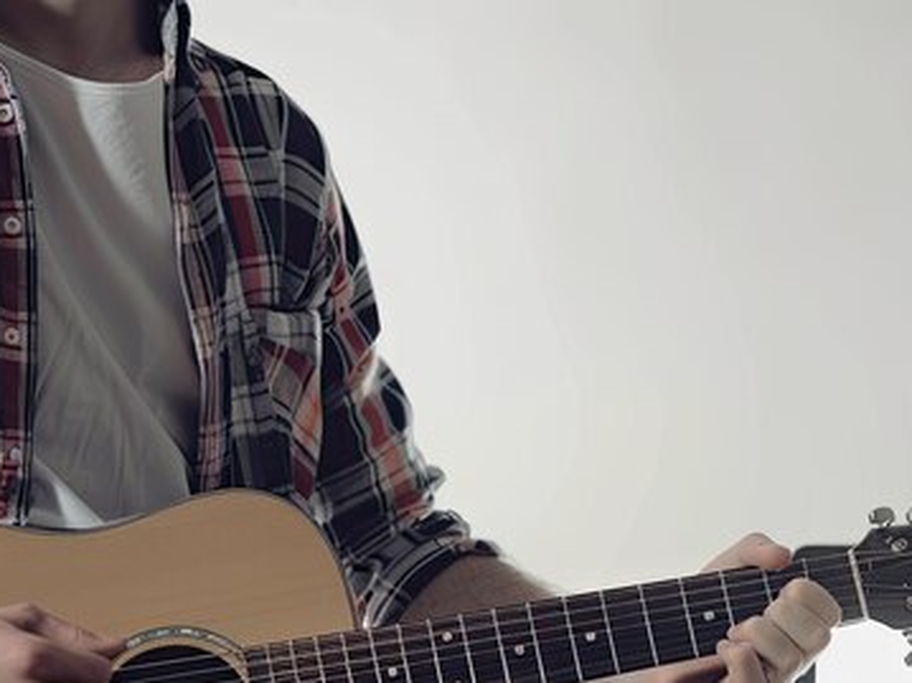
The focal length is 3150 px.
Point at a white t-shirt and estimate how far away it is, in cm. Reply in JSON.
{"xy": [105, 303], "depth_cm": 214.9}
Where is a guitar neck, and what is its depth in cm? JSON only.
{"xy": [519, 646], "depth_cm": 204.1}
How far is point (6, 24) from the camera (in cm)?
216.9
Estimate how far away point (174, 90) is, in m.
2.207
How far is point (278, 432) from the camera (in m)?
2.199
